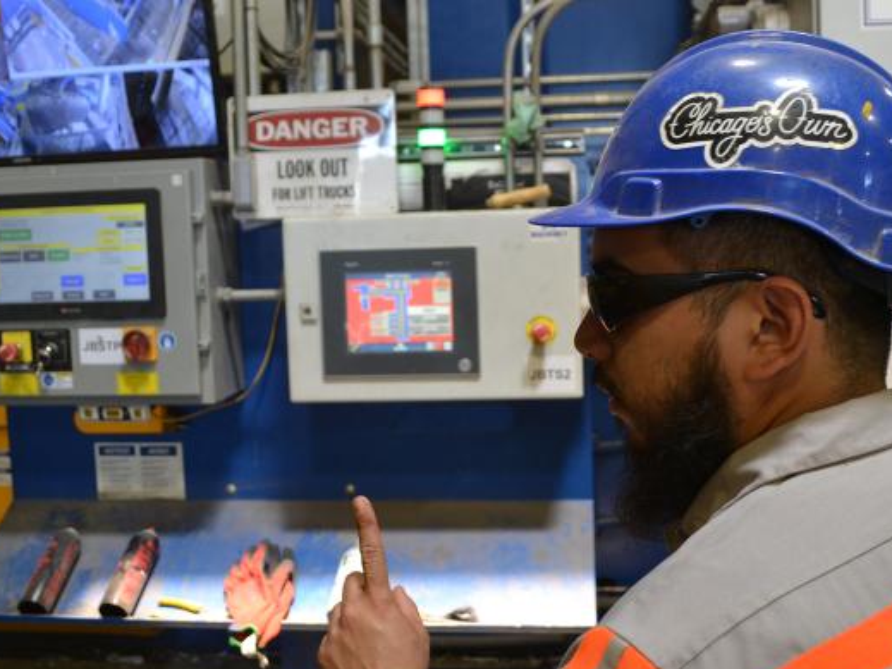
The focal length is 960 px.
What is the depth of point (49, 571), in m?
2.387
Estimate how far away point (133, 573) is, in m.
2.354
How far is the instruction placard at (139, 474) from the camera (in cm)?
257.4
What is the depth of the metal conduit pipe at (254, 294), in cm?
240.2
